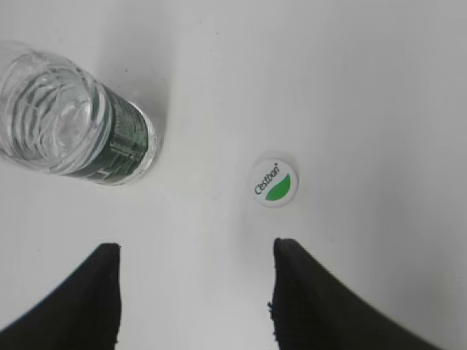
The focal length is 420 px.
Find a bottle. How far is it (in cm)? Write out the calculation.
Position in the image: (33, 108)
Endpoints: (17, 163), (52, 53)
Apparent size = √((52 - 17)² + (163 - 53)²) = 115 px
Physical size ≈ 5.3 cm
Depth = focal length · physical size / apparent size = 420 · 5.3 / 115 = 19.4 cm
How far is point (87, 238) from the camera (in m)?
0.300
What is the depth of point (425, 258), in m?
0.247
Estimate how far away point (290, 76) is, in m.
0.272
